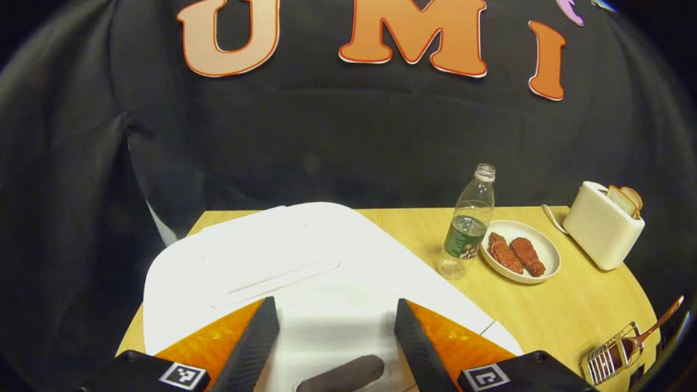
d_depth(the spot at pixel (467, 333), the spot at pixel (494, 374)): 4.2 cm
